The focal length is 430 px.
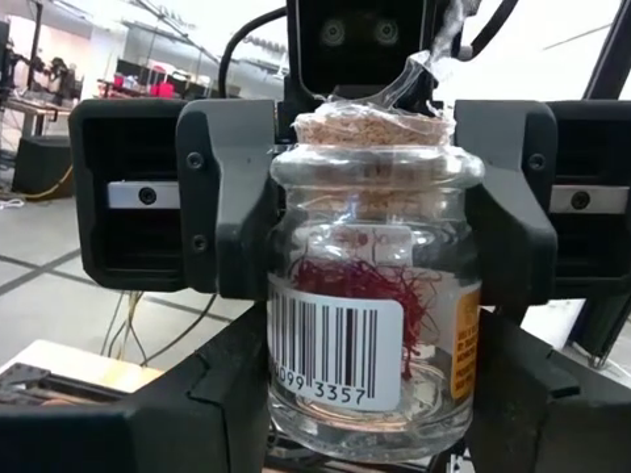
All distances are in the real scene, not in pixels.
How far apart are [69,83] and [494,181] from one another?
18.541 ft

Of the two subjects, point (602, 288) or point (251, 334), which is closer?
point (251, 334)

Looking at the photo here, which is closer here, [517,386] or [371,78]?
[517,386]

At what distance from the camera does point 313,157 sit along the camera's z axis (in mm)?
72

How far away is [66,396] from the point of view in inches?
27.38

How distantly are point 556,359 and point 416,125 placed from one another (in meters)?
0.05

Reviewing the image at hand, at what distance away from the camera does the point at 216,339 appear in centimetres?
8.0

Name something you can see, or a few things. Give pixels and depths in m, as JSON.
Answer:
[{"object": "lid", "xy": [372, 128], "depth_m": 0.072}, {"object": "jar", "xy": [373, 302], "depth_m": 0.069}]

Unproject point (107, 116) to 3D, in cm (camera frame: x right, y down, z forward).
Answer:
(-6.3, -3.6, 12.8)

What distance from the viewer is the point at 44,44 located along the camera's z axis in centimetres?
451.1

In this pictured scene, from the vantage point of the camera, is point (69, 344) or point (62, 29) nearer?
point (69, 344)

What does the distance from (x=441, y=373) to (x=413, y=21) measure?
0.12 m

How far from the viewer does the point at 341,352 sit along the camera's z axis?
0.07 metres

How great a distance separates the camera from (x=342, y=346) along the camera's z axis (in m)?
0.07

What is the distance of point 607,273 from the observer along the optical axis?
0.14 m

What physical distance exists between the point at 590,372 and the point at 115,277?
0.13 metres

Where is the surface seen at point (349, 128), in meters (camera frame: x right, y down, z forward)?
(0.006, -0.018, 0.073)

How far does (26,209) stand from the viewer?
389.8 centimetres
